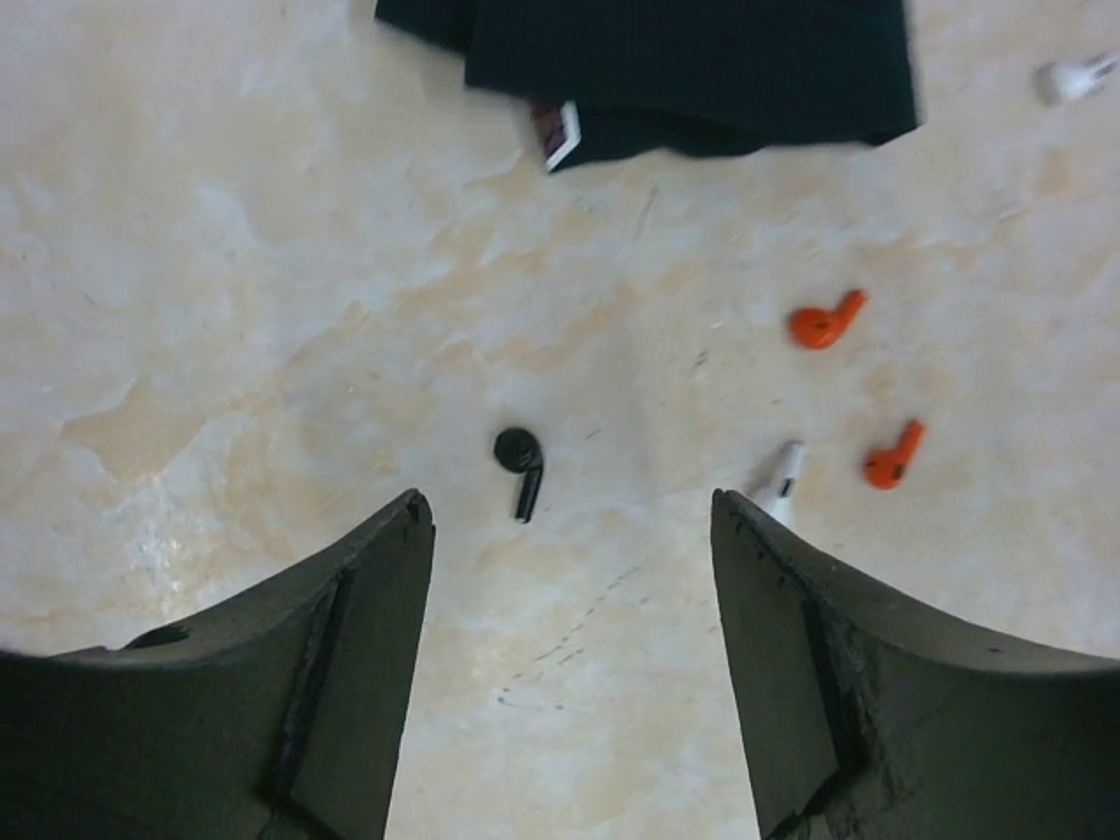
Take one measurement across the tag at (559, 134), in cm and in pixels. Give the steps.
Actual span: about 1.7 cm
Opposite edges: (552, 105), (565, 157)
Apparent span = sqrt((565 - 552)^2 + (157 - 105)^2) = 54 px
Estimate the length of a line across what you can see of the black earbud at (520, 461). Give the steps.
Actual span: about 2.7 cm
Opposite edges: (509, 428), (535, 503)
Apparent span = sqrt((535 - 509)^2 + (503 - 428)^2) = 79 px
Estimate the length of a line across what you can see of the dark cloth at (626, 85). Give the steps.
Actual span: about 14.9 cm
Opposite edges: (468, 85), (914, 85)
Apparent span = 914 - 468 = 446 px
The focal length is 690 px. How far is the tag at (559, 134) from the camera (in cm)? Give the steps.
Depth = focal length * actual span / apparent span = 690 * 1.7 / 54 = 21.7 cm
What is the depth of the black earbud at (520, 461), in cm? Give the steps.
Depth = focal length * actual span / apparent span = 690 * 2.7 / 79 = 23.6 cm
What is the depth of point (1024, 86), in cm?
26.5
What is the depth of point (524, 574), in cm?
24.0
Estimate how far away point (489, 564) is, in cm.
23.7
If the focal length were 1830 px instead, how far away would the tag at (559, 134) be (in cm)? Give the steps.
Depth = focal length * actual span / apparent span = 1830 * 1.7 / 54 = 57.6 cm
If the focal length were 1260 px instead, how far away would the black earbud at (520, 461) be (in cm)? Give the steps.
Depth = focal length * actual span / apparent span = 1260 * 2.7 / 79 = 43.1 cm
